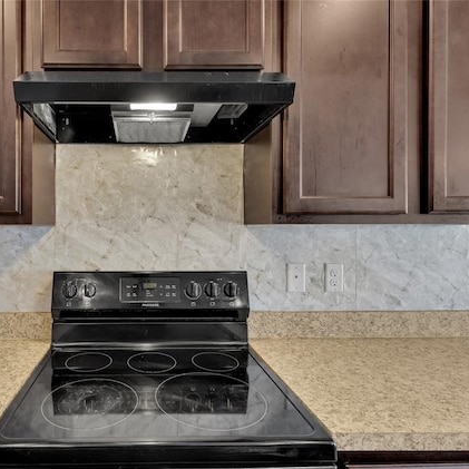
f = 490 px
real distance the glass cooktop surface at column 152, row 398 to the black stove back panel at column 148, row 308:
0.5 meters
real distance the stove control panel at column 150, row 290 to the stove burner element at column 211, row 401:
0.6 meters
real distance the spot at column 174, row 51 to the spot at column 85, row 302:
0.9 meters
real distance the spot at column 69, row 309 to the spot at column 253, row 64:
1.1 meters
range to the stove burner element at column 211, row 401:
1.4 meters
